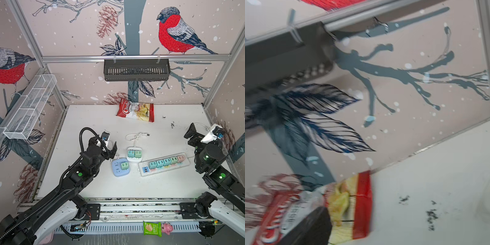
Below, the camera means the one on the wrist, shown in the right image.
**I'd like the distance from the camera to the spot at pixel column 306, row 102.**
Somewhere near 0.627 m.

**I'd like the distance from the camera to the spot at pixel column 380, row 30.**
Somewhere near 0.540 m.

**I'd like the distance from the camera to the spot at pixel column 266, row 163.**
Somewhere near 0.694 m.

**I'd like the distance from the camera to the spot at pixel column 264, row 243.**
Somewhere near 0.573 m.

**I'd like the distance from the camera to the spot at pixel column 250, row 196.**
Somewhere near 0.732 m.

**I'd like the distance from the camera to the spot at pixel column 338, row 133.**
Somewhere near 0.662 m.

